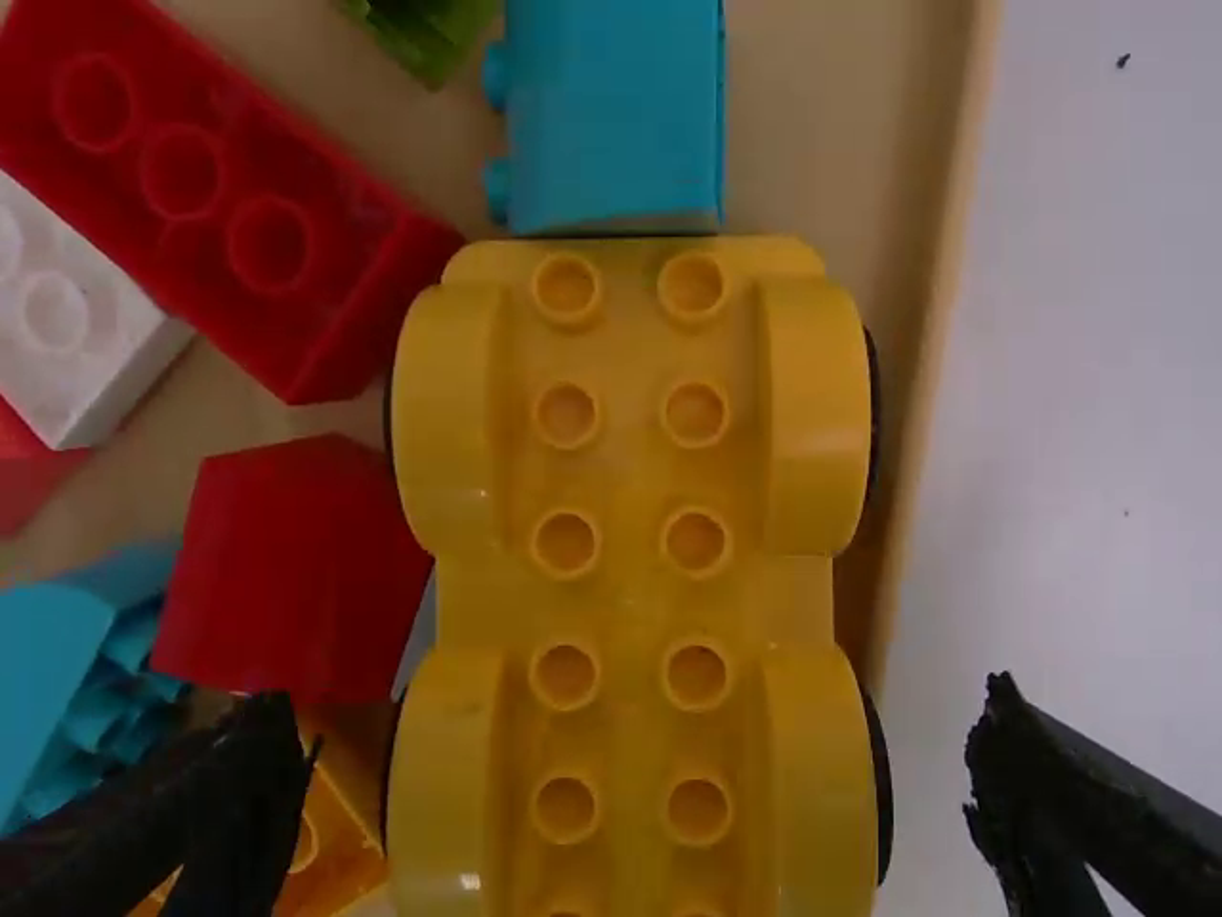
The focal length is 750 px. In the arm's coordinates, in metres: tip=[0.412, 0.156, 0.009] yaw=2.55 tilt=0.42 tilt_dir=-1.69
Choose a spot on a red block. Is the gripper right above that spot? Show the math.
Red block: at (296, 562)
Where the gripper would land: (631, 736)
Error right in the picture ≈ -0.043 m
Error up in the picture ≈ 0.021 m
Picture right, in the arm's axes = (cos(yaw), sin(yaw)) = (cos(2.55), sin(2.55)) = (-0.830, 0.558)
Picture up, in the arm's axes = (-sin(yaw), cos(yaw)) = (-0.558, -0.830)
Move = error right * picture right + error up * picture up = -0.043 * (-0.830, 0.558) + 0.021 * (-0.558, -0.830) = (0.024, -0.041) m
Target = tip + move = (0.412, 0.156) + (0.024, -0.041) = (0.436, 0.115) m
Distance to move = sqrt(0.024^2 + (-0.041)^2) = 0.048 m
Lined up (within 0.02 m)? 0.048 >= 0.02, so no
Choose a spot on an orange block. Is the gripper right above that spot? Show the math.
Orange block: at (340, 831)
Where the gripper would land: (631, 736)
Error right in the picture ≈ -0.047 m
Error up in the picture ≈ -0.022 m
Picture right, in the arm's axes = (cos(yaw), sin(yaw)) = (cos(2.55), sin(2.55)) = (-0.830, 0.558)
Picture up, in the arm's axes = (-sin(yaw), cos(yaw)) = (-0.558, -0.830)
Move = error right * picture right + error up * picture up = -0.047 * (-0.830, 0.558) + (-0.022) * (-0.558, -0.830) = (0.051, -0.008) m
Target = tip + move = (0.412, 0.156) + (0.051, -0.008) = (0.463, 0.148) m
Distance to move = sqrt(0.051^2 + (-0.008)^2) = 0.052 m
Lined up (within 0.02 m)? 0.052 >= 0.02, so no
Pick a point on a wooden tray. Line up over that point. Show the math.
Wooden tray: at (930, 365)
Where the gripper would land: (631, 736)
Error right in the picture ≈ 0.039 m
Error up in the picture ≈ 0.047 m
Picture right, in the arm's axes = (cos(yaw), sin(yaw)) = (cos(2.55), sin(2.55)) = (-0.830, 0.558)
Picture up, in the arm's axes = (-sin(yaw), cos(yaw)) = (-0.558, -0.830)
Move = error right * picture right + error up * picture up = 0.039 * (-0.830, 0.558) + 0.047 * (-0.558, -0.830) = (-0.059, -0.017) m
Target = tip + move = (0.412, 0.156) + (-0.059, -0.017) = (0.353, 0.139) m
Distance to move = sqrt((-0.059)^2 + (-0.017)^2) = 0.061 m
Lined up before moving (within 0.02 m)? 0.061 >= 0.02, so no
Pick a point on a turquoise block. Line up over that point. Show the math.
Turquoise block: at (608, 115)
Where the gripper would land: (631, 736)
Error right in the picture ≈ -0.002 m
Error up in the picture ≈ 0.075 m
Picture right, in the arm's axes = (cos(yaw), sin(yaw)) = (cos(2.55), sin(2.55)) = (-0.830, 0.558)
Picture up, in the arm's axes = (-sin(yaw), cos(yaw)) = (-0.558, -0.830)
Move = error right * picture right + error up * picture up = -0.002 * (-0.830, 0.558) + 0.075 * (-0.558, -0.830) = (-0.040, -0.063) m
Target = tip + move = (0.412, 0.156) + (-0.040, -0.063) = (0.372, 0.093) m
Distance to move = sqrt((-0.040)^2 + (-0.063)^2) = 0.075 m
Lined up before moving (within 0.02 m)? 0.075 >= 0.02, so no
